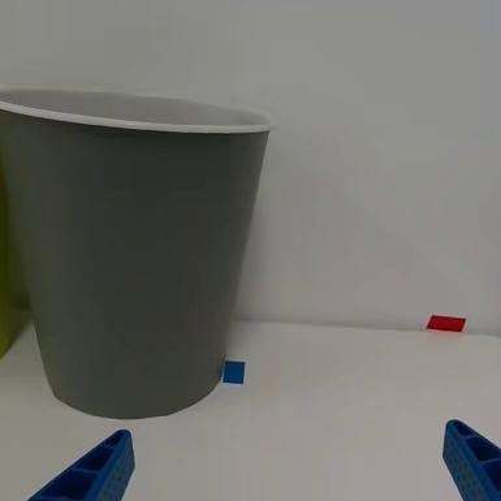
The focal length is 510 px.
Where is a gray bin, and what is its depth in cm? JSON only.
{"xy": [132, 243], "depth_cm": 33.6}
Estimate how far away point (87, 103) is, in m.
0.443
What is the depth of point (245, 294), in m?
0.569
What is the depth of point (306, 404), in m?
0.451
